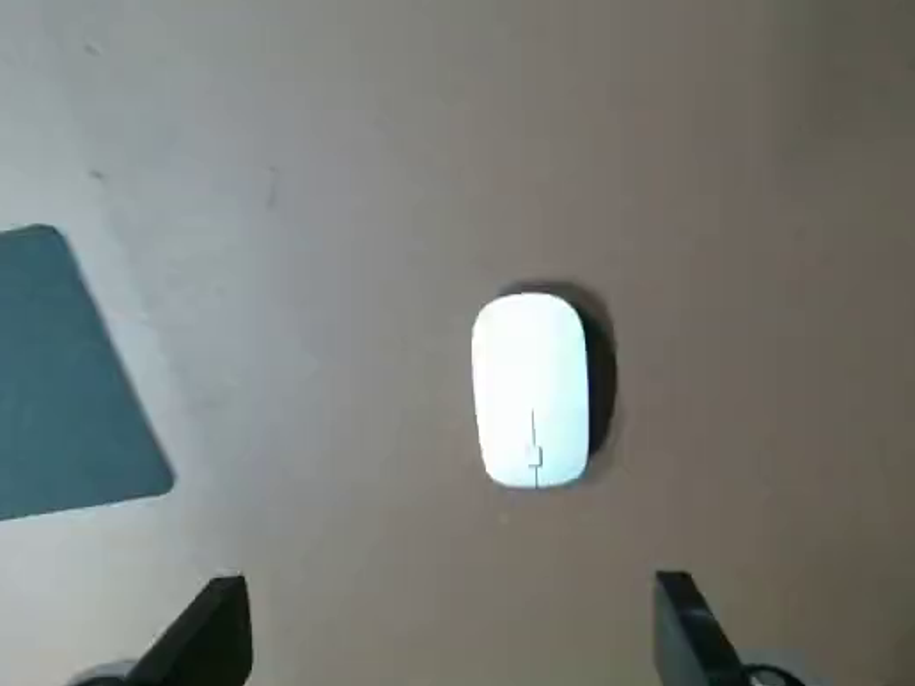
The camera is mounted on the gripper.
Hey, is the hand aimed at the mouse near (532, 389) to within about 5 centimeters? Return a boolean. True
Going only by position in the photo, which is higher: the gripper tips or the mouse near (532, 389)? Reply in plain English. The mouse near (532, 389) is higher in the photo.
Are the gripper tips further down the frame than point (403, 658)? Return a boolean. False.
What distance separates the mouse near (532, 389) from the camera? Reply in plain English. The mouse near (532, 389) sits 36.1 centimeters from the camera.
